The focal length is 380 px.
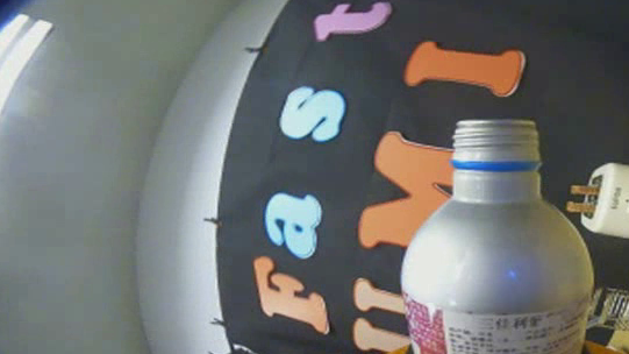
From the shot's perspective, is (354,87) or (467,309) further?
(354,87)

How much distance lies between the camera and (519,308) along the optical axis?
0.272 feet

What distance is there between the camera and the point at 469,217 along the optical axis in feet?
0.33

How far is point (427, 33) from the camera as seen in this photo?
865 mm

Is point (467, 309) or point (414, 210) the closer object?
point (467, 309)

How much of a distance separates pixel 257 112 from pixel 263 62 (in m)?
0.20

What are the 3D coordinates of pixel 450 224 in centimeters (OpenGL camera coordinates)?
(3.9, -1.6, -10.4)

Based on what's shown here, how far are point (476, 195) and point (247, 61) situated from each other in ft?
5.79

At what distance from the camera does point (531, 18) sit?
27.61 inches

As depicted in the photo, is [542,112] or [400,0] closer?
[542,112]

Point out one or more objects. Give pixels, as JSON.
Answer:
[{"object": "plain white room wall", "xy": [81, 246]}]

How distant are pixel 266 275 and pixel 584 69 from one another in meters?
1.14

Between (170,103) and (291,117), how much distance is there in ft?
4.02

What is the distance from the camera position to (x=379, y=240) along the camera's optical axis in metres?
0.96

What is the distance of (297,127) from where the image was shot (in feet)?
3.70

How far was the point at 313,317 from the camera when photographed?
3.714 feet

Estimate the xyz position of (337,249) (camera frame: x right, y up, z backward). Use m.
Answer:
(0.059, -0.228, -1.047)

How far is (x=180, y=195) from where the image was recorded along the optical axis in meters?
1.99
